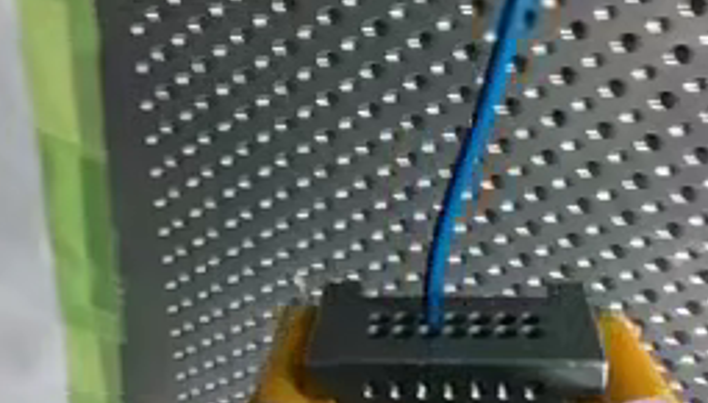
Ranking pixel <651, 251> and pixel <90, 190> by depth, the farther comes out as pixel <90, 190>.
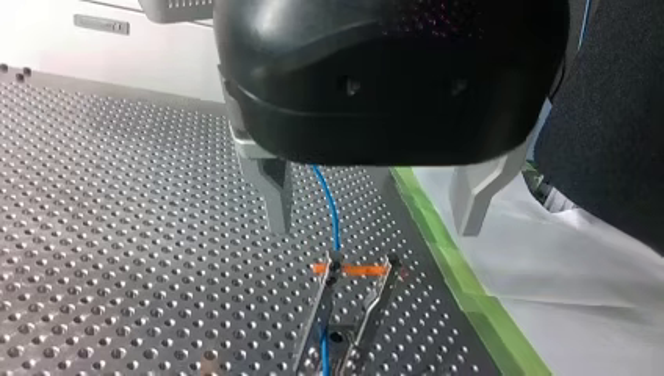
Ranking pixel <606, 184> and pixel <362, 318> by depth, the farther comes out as pixel <606, 184>.
